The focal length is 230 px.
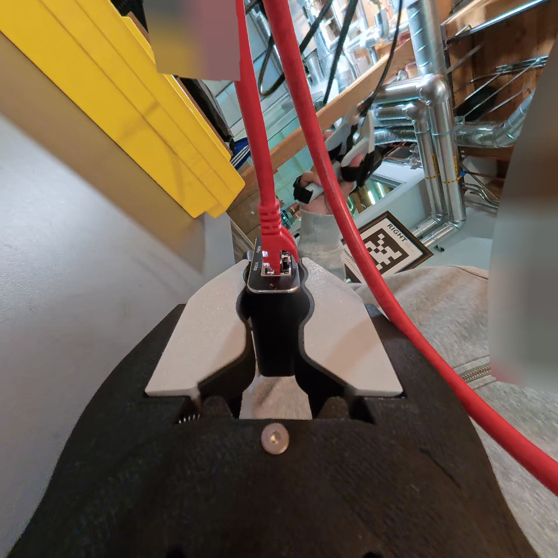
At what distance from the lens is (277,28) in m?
0.069

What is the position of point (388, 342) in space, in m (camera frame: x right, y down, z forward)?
(0.036, 0.021, 0.077)

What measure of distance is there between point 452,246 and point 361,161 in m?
3.159

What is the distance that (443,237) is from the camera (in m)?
2.860

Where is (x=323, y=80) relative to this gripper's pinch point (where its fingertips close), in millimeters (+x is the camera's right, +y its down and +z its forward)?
(799, -3537, 4041)

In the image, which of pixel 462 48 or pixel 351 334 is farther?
pixel 462 48

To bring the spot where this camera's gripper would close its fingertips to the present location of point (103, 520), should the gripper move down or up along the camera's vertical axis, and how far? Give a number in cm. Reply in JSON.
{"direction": "down", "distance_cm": 5.0}

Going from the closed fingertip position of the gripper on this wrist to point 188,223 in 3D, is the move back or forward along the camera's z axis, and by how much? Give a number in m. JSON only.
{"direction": "forward", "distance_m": 0.206}

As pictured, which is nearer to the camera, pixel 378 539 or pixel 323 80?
pixel 378 539

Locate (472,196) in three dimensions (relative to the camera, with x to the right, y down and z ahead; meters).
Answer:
(2.487, -1.056, 3.001)

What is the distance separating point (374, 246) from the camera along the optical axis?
2.953ft

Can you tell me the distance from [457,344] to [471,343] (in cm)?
1.3

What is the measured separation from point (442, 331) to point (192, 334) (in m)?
0.310

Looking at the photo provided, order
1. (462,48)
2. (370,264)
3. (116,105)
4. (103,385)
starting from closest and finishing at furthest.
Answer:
(103,385) < (370,264) < (116,105) < (462,48)

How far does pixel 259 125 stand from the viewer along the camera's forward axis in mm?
78

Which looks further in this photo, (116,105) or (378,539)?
(116,105)

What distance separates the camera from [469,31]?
6.142 ft

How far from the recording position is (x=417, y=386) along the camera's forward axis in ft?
0.209

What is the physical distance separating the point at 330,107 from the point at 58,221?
304.1cm

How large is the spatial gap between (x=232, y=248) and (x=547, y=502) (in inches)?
18.52

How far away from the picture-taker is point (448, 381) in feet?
0.232

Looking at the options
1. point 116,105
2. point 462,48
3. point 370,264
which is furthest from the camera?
point 462,48

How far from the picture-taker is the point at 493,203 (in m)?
2.645

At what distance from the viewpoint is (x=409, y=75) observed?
2672 millimetres

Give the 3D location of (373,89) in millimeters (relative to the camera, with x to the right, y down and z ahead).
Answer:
(1015, -2035, 2513)

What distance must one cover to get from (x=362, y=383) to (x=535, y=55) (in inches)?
142.93

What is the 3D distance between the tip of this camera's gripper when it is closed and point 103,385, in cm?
10.0
